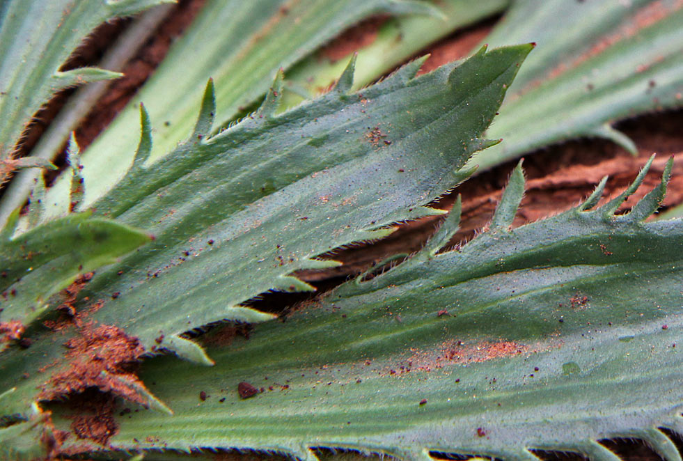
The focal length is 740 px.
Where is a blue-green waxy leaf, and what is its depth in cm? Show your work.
Pixel: (291, 191)
Endpoints: (89, 289), (528, 49)
Span in the image = √((528 − 89)² + (289 − 49)²) = 500 px
Actual span ≈ 6.1 cm
Depth = focal length × actual span ÷ span in the image = 740 × 6.1 ÷ 500 = 9.0 cm
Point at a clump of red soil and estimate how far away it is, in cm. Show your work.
Pixel: (97, 364)
Endpoints: (39, 395), (140, 346)
Span in the image = √((140 − 39)² + (395 − 346)²) = 112 px
Actual span ≈ 1.3 cm
Depth = focal length × actual span ÷ span in the image = 740 × 1.3 ÷ 112 = 8.6 cm
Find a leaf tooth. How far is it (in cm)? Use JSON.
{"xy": [75, 174], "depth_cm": 8.4}
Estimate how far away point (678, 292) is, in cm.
8.9
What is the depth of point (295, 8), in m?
0.115
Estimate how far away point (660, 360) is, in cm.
8.6
